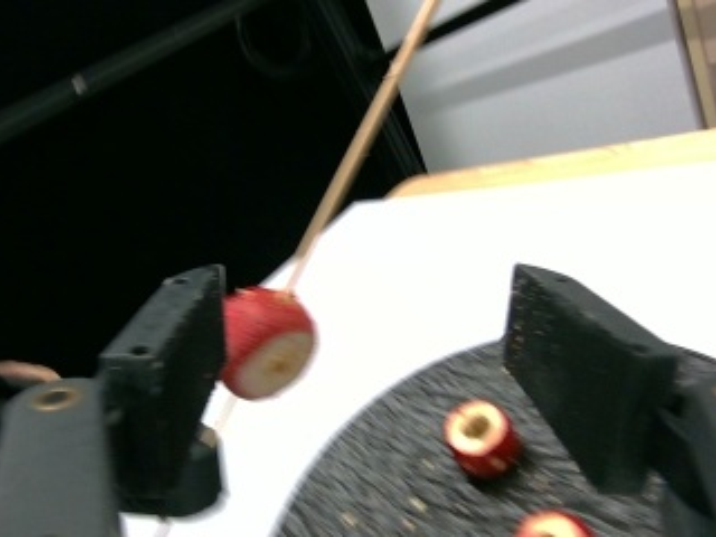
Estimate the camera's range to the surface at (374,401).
26.6cm

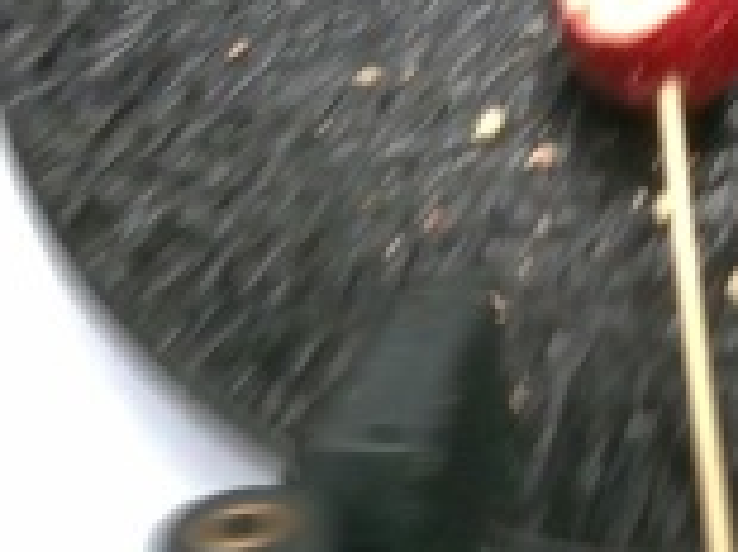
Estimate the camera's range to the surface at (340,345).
13.6cm

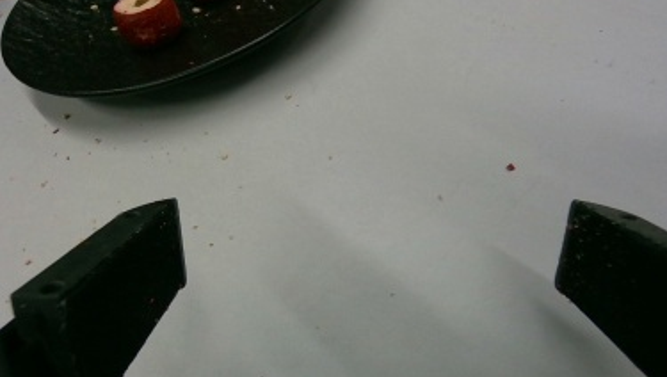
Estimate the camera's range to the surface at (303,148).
15.4cm

